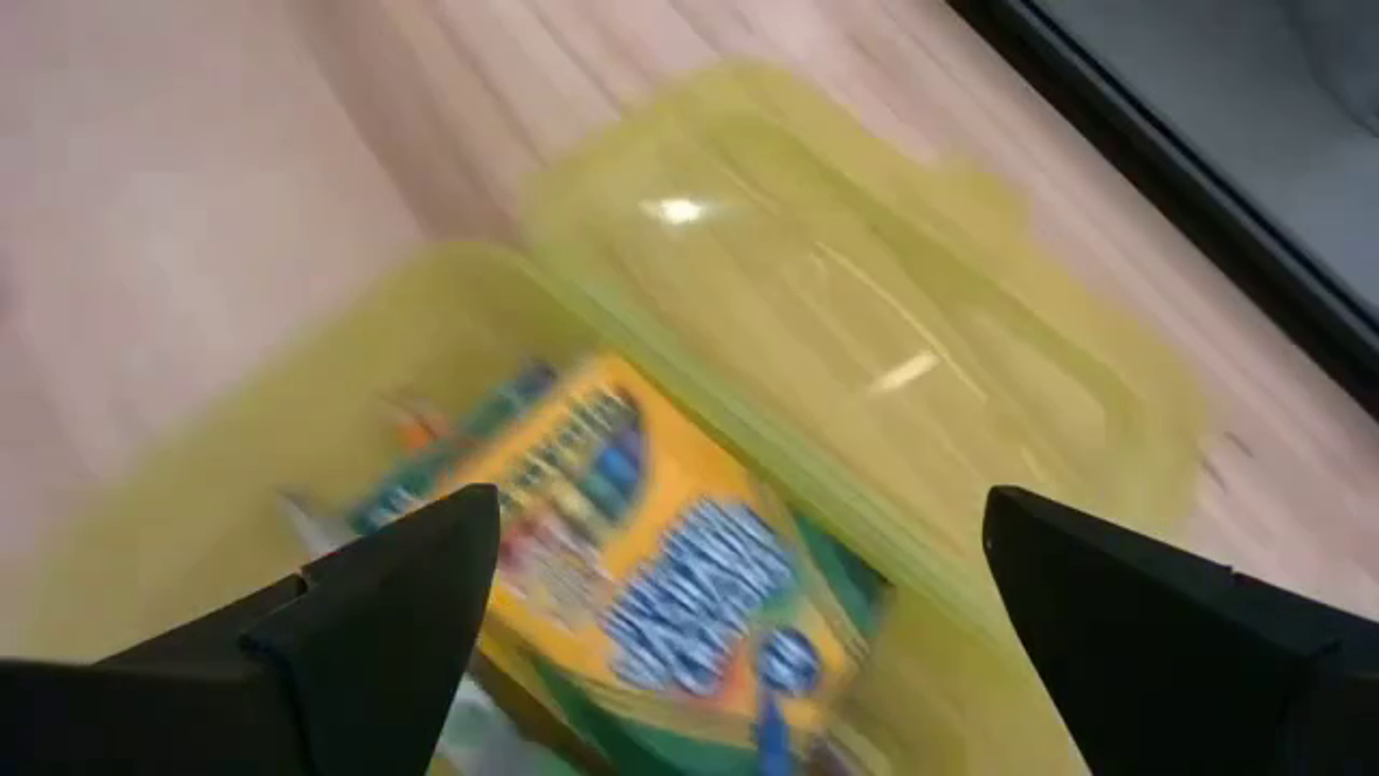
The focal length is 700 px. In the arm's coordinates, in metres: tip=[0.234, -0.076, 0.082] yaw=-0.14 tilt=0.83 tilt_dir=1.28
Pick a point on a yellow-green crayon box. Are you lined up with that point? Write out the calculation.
Yellow-green crayon box: at (645, 548)
Going straight down, the gripper lands at: (685, 590)
Gap right in the picture ≈ -0.010 m
Gap up in the picture ≈ 0.010 m
Picture right, in the arm's axes = (cos(yaw), sin(yaw)) = (cos(-0.14), sin(-0.14)) = (0.990, -0.140)
Picture up, in the arm's axes = (-sin(yaw), cos(yaw)) = (0.140, 0.990)
Move = gap right × picture right + gap up × picture up = -0.010 × (0.990, -0.140) + 0.010 × (0.140, 0.990) = (-0.009, 0.011) m
New position = tip + move = (0.234, -0.076) + (-0.009, 0.011) = (0.225, -0.065) m
Length of the move = √((-0.009)² + 0.011²) = 0.014 m
Lined up (within 0.02 m)? 0.014 < 0.02, so yes
